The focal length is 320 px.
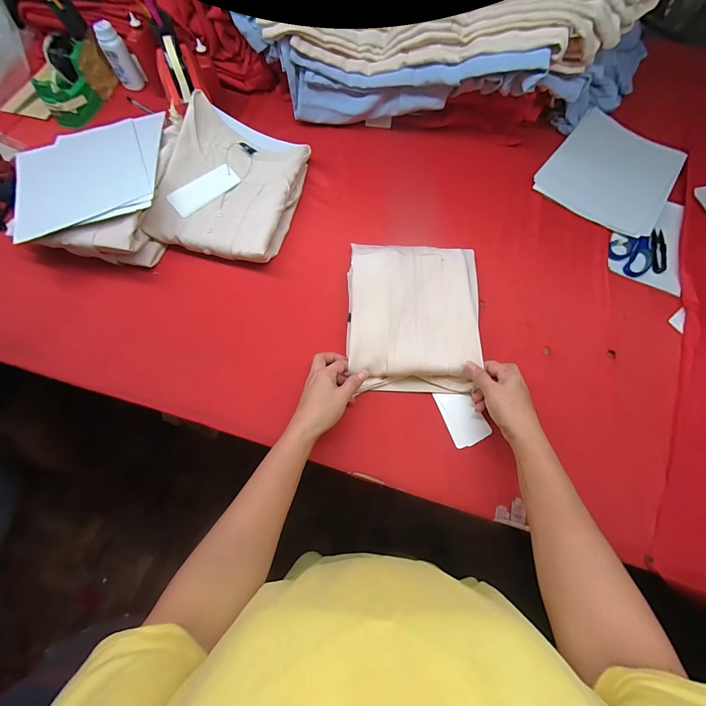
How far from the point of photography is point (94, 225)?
0.481 m

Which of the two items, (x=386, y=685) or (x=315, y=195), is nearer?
(x=386, y=685)

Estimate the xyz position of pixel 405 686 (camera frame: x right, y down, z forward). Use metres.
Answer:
(0.029, 0.184, 0.175)

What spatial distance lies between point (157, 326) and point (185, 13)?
1.868ft

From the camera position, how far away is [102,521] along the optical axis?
115.7 cm

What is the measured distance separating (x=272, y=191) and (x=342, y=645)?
597 mm

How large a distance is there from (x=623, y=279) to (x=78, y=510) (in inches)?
68.16

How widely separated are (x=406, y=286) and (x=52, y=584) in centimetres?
147.9

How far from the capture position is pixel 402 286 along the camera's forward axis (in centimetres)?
48.1

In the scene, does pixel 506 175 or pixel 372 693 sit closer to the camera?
pixel 372 693

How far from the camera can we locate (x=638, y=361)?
50.0cm

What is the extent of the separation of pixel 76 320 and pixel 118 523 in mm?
1039

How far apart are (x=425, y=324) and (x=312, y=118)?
0.495 metres

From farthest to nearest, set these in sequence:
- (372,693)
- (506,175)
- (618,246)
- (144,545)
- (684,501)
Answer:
1. (144,545)
2. (506,175)
3. (618,246)
4. (684,501)
5. (372,693)

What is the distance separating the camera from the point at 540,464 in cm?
34.4

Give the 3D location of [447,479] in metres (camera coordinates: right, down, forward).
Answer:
(0.130, 0.175, 0.438)

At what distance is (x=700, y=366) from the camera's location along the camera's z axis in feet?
1.606

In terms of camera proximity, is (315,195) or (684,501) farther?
(315,195)

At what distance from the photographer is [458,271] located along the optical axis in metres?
0.505

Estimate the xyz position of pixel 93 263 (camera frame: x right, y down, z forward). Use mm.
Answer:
(-427, -148, 522)

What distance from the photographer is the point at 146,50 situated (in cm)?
60.2

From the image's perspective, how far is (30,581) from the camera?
3.381ft

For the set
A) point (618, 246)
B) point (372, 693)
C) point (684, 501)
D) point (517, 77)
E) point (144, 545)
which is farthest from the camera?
point (144, 545)
